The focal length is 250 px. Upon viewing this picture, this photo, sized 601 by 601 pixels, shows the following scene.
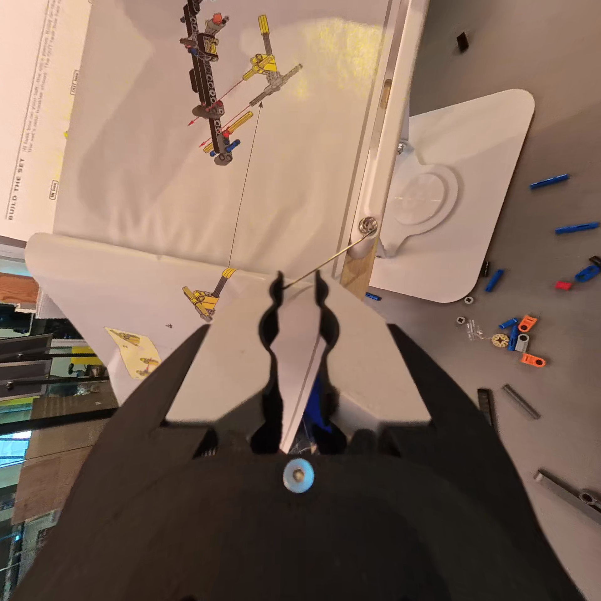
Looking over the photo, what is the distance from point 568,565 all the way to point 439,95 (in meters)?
0.474

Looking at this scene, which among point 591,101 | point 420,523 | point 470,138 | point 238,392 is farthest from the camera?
point 470,138

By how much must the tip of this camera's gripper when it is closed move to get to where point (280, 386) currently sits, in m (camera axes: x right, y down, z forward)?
(-0.016, 0.087, 0.058)

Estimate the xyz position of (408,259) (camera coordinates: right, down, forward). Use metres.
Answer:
(0.132, -0.050, 0.310)

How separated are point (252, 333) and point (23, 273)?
3385 millimetres

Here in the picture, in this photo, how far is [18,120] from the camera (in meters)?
0.178

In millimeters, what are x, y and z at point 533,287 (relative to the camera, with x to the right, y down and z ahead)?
(212, -12, 229)

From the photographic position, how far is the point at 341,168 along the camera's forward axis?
160 millimetres

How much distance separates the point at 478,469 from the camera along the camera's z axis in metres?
0.054

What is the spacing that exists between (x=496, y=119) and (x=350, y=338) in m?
0.327

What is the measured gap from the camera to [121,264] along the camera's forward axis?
0.516 ft

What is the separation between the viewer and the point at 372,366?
3.04 inches

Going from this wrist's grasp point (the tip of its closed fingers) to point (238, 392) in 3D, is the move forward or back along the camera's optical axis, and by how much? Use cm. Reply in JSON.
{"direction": "back", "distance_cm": 8.3}

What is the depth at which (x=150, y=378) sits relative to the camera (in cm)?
7.3

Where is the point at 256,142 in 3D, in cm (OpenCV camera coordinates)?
(-2.8, -10.2, 16.2)

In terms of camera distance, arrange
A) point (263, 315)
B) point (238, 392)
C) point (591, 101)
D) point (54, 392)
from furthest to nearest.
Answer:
point (54, 392), point (591, 101), point (263, 315), point (238, 392)

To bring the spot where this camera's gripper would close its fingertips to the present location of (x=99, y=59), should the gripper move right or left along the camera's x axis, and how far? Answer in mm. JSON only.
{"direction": "left", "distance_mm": 131}

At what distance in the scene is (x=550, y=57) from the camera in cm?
24.1

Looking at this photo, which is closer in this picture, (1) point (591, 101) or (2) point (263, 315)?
(2) point (263, 315)

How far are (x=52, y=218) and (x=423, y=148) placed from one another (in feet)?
1.231

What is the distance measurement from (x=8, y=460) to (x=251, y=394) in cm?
709.1

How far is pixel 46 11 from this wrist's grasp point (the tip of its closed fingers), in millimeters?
256

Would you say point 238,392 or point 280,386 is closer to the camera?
point 238,392

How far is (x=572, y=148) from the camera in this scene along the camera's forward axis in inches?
8.76

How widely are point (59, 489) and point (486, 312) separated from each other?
3523mm

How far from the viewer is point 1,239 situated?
18.0 centimetres

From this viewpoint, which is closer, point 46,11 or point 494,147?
point 46,11
